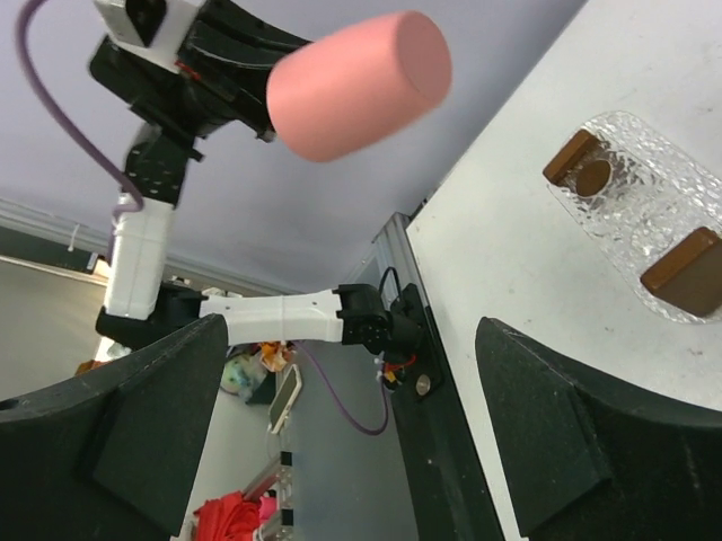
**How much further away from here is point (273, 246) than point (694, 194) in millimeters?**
518 millimetres

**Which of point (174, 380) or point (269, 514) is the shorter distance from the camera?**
point (174, 380)

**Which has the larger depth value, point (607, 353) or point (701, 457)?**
point (607, 353)

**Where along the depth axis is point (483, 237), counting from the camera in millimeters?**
653 millimetres

